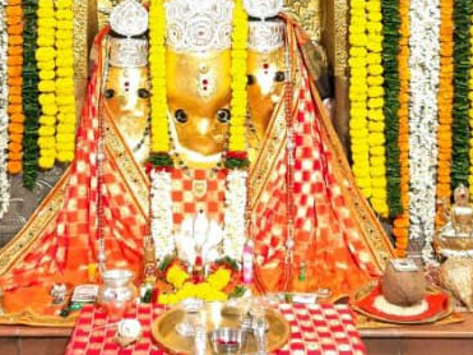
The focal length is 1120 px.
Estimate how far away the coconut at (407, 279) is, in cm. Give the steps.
Opposite edges: (404, 257), (404, 307)
True span ~ 23.5 cm
Span in the image = 307 - 257 = 50 px
Distance from the camera = focal length * true span / span in the image = 1120 * 23.5 / 50 = 526.4 cm
